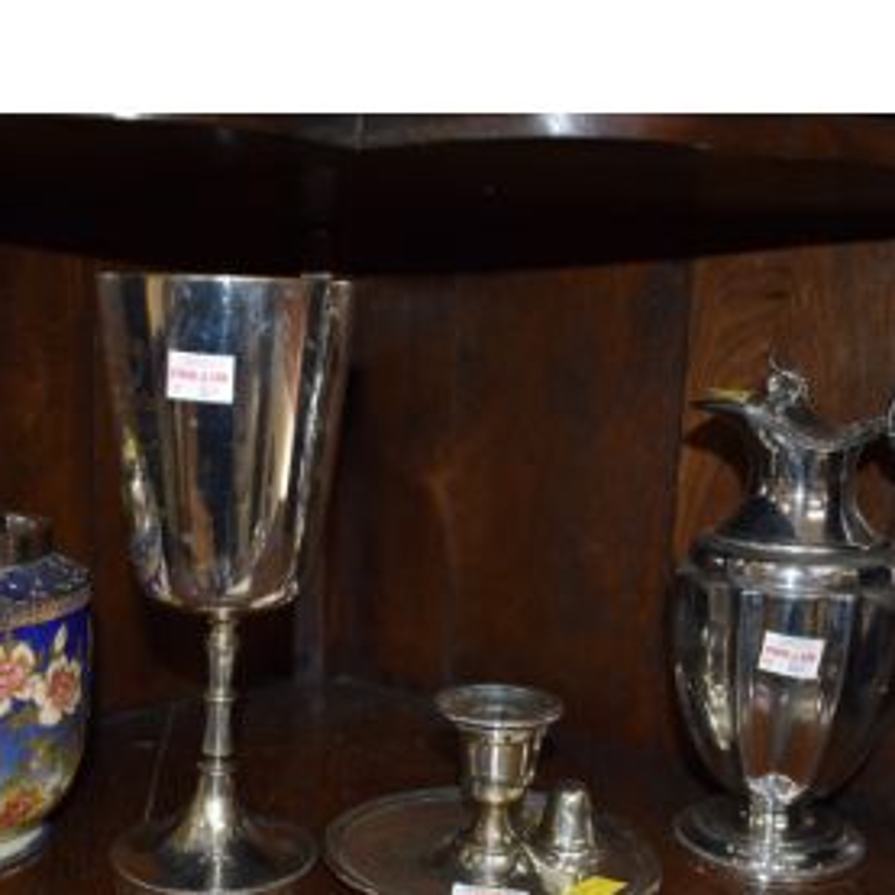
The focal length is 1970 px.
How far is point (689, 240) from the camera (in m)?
0.825
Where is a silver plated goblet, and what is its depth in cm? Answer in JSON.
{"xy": [221, 525], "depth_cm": 69.0}
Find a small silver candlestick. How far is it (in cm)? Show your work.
Pixel: (495, 831)
Edge pixels: (337, 819), (654, 854)
Size in the image = sqrt((654 - 337)^2 + (854 - 819)^2) = 319 px
True size ≈ 12.0 cm
Depth = focal length * true size / size in the image = 1970 * 12.0 / 319 = 74.1 cm
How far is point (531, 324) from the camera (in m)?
0.890
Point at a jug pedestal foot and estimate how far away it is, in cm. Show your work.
Pixel: (770, 851)
Edge pixels: (673, 828), (861, 854)
Size in the image = sqrt((861 - 673)^2 + (854 - 828)^2) = 190 px
True size ≈ 7.3 cm
Depth = focal length * true size / size in the image = 1970 * 7.3 / 190 = 75.7 cm
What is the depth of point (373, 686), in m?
0.990
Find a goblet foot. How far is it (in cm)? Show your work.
Pixel: (214, 864)
Edge pixels: (117, 867), (315, 861)
Size in the image = sqrt((315 - 117)^2 + (867 - 861)^2) = 198 px
True size ≈ 7.4 cm
Depth = focal length * true size / size in the image = 1970 * 7.4 / 198 = 73.6 cm
